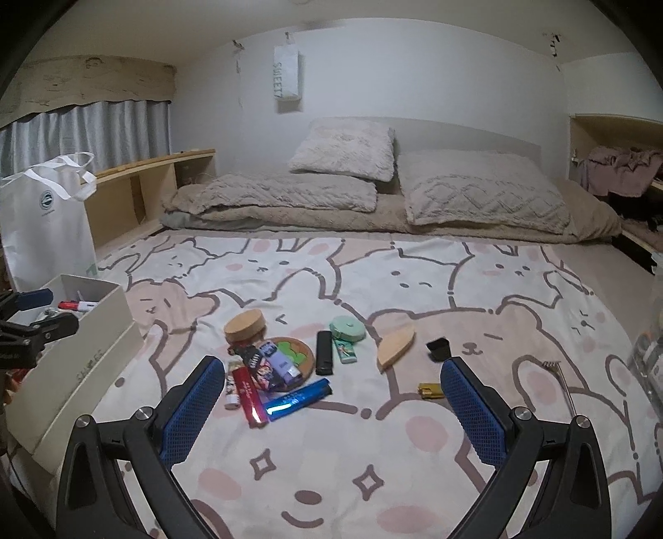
Looking at this photo, is the surface at (303,223) or the gold lighter at (429,391) farther from where the picture was taken? Use a full sentence. As for the surface at (303,223) and the gold lighter at (429,391), the farther away is the surface at (303,223).
Looking at this photo, is the blue lighter at (296,400) or the black lighter at (324,353) farther from where the picture was taken? Use a full sentence. As for the blue lighter at (296,400) and the black lighter at (324,353), the farther away is the black lighter.
Looking at this photo, is the surface at (351,177) or the green tape measure at (348,328) farther from where the picture was taken? Use a full sentence. As for the surface at (351,177) and the green tape measure at (348,328), the farther away is the surface at (351,177).
Looking at this photo, is the black clip at (439,348) or the wooden shelf at (145,187) farther from where the picture was taken? Use a full sentence. As for the black clip at (439,348) and the wooden shelf at (145,187), the farther away is the wooden shelf.
Looking at this photo, is the cork coaster at (296,353) or the red lighter at (249,394) farther from where the picture was taken? Use a full sentence. As for the cork coaster at (296,353) and the red lighter at (249,394), the farther away is the cork coaster.
Looking at this photo, is the surface at (277,378) or the round wooden lid at (245,328) farther from where the picture was taken? Use a full sentence. As for the surface at (277,378) and the round wooden lid at (245,328), the farther away is the round wooden lid at (245,328).
ok so the surface at (390,284) and the surface at (155,401), which one is further away from the camera in this shot
Use a full sentence. Depth comparison of the surface at (390,284) and the surface at (155,401): the farther is the surface at (390,284).
